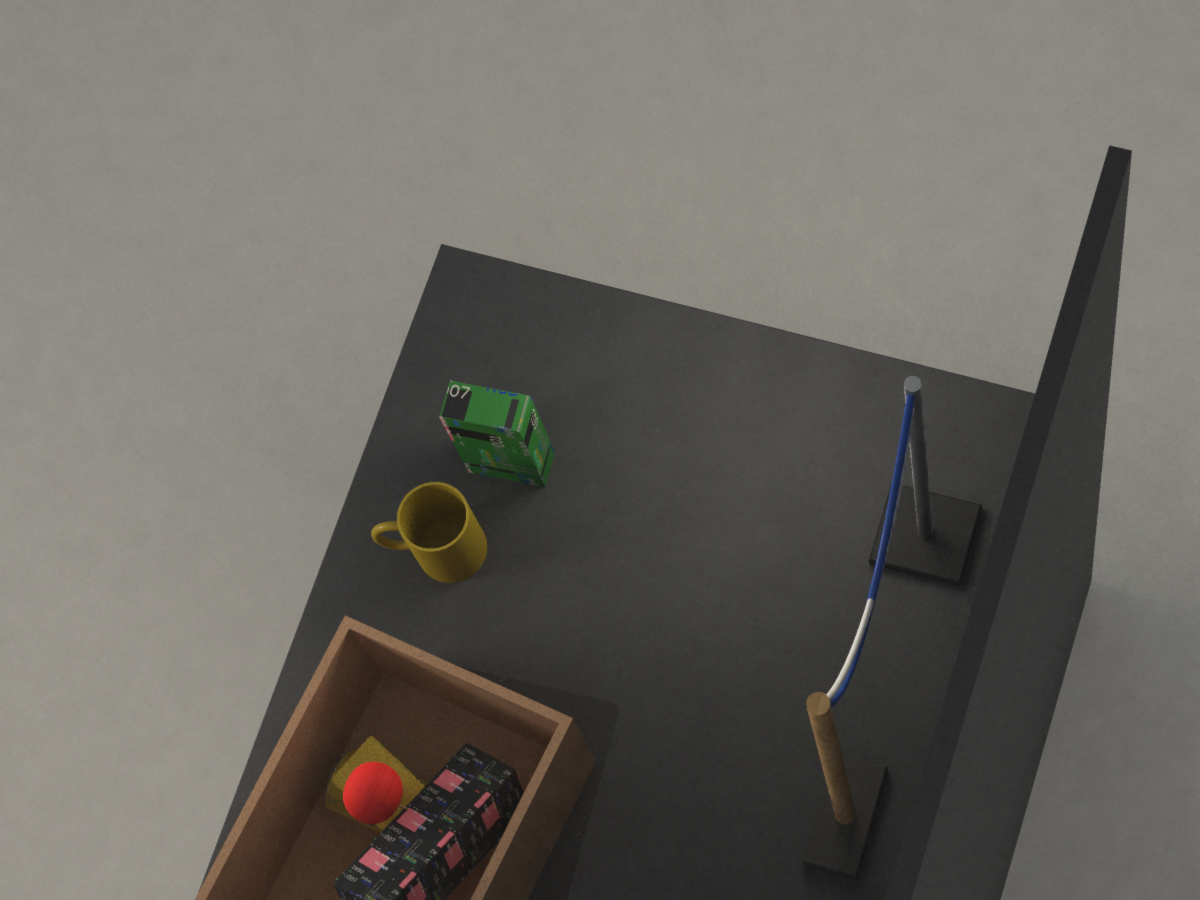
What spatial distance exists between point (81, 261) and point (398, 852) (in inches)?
56.91

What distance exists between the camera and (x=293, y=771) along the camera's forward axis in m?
2.78

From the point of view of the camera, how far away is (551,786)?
2.73 metres

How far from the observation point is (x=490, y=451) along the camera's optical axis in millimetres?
2902

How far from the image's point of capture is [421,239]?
380.1 cm

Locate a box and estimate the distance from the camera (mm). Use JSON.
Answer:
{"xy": [497, 433], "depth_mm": 2839}

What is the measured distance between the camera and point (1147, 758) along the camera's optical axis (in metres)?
3.41

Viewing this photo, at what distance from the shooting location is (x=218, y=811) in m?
3.55

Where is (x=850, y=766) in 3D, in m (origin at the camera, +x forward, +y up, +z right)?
(2.805, -0.324, 0.256)

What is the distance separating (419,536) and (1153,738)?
1.03 metres

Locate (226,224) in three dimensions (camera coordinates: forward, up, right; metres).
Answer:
(3.852, 0.317, -0.524)

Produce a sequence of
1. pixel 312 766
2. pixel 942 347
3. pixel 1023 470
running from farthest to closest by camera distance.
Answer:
pixel 942 347 > pixel 312 766 > pixel 1023 470

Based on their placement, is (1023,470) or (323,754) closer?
(1023,470)

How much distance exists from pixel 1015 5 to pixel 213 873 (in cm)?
178.8

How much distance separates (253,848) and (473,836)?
0.744ft

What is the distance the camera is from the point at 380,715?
114.39 inches

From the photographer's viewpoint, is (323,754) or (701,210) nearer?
(323,754)

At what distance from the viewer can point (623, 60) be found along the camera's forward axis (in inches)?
151.79
